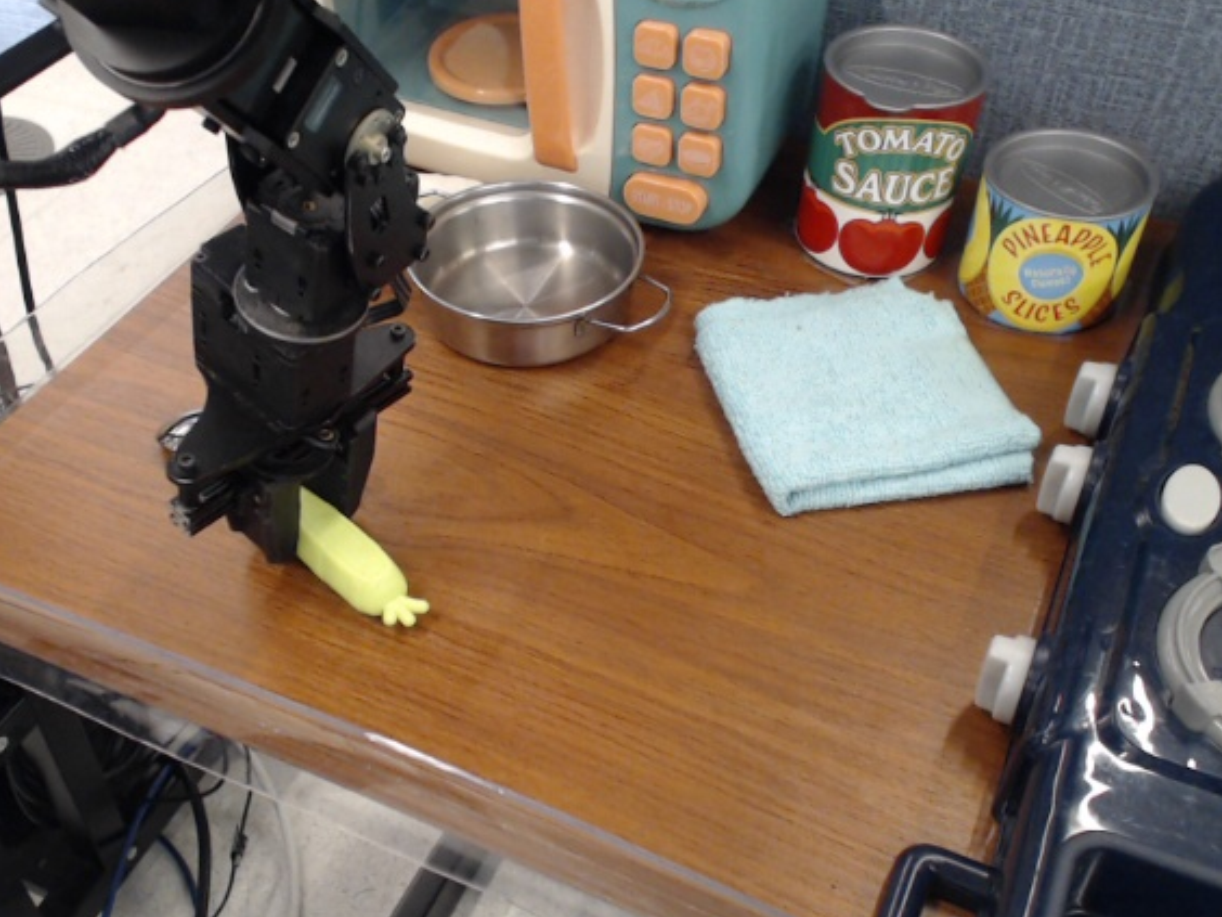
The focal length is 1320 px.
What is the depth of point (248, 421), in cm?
41.7
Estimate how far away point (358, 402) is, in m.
0.451
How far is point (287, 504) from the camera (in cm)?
43.5
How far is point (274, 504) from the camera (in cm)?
42.8
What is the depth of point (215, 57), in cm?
26.2
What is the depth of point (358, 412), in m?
0.448
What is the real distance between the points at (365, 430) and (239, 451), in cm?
5.2
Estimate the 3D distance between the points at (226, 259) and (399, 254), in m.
0.056
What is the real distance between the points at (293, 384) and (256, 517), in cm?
5.4
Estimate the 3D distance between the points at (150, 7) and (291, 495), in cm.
21.2
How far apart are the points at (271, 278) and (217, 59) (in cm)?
12.2
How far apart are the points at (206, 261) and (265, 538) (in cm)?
9.6
